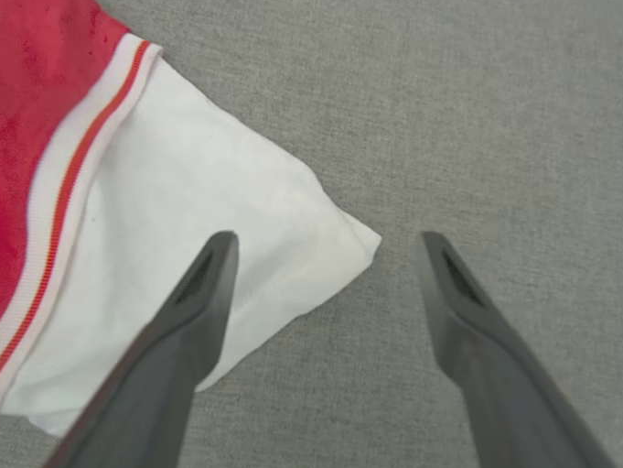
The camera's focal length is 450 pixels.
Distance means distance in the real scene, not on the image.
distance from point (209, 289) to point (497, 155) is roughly 167 millimeters
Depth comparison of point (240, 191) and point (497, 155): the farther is point (497, 155).
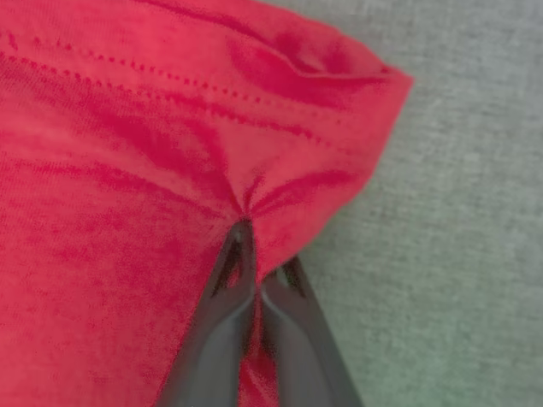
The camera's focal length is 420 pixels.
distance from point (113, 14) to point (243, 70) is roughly 37 millimeters
